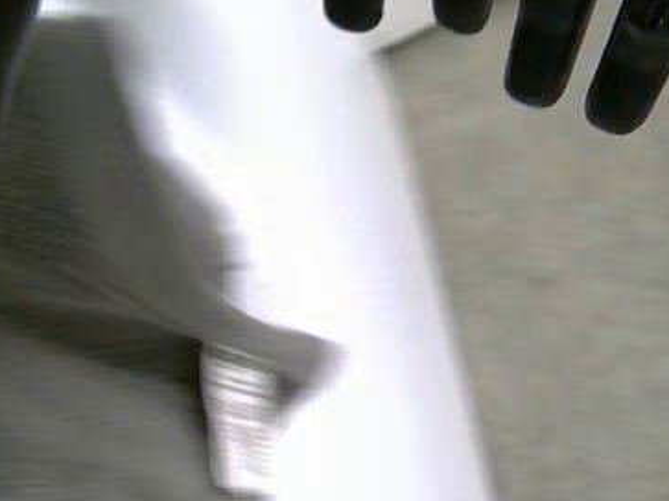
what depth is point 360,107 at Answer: 28.4 inches
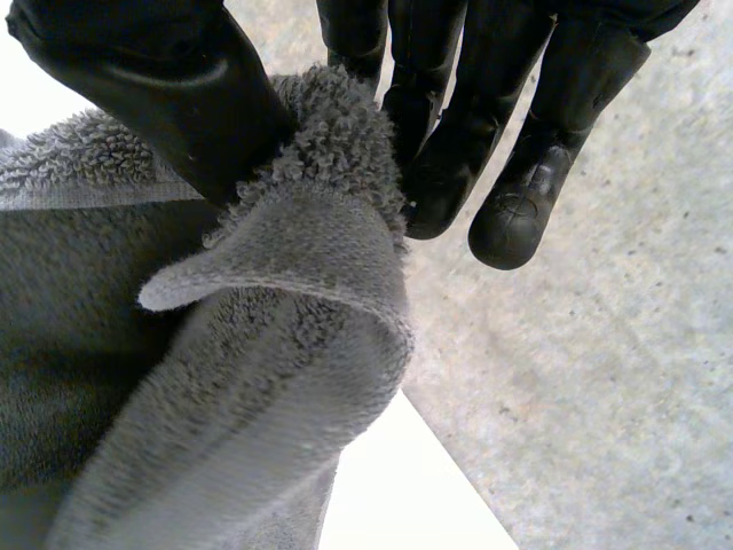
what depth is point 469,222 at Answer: 25.6 inches
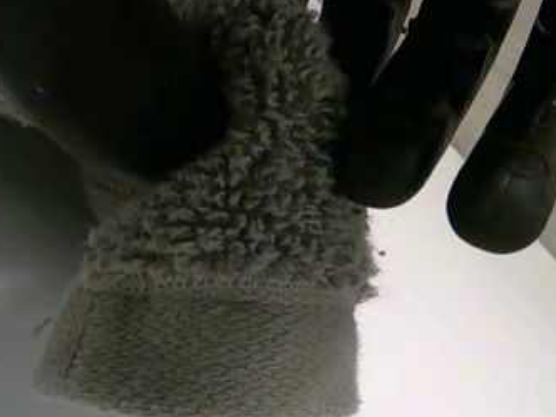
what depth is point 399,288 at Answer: 14.7 inches
